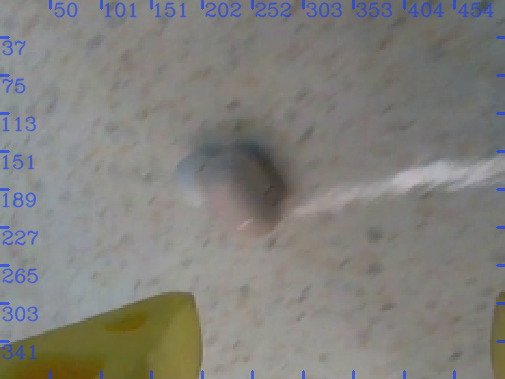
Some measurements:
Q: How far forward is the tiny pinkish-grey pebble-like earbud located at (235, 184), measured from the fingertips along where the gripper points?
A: 4.3 cm
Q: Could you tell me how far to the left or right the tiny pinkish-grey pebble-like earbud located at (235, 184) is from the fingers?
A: left 2.5 cm
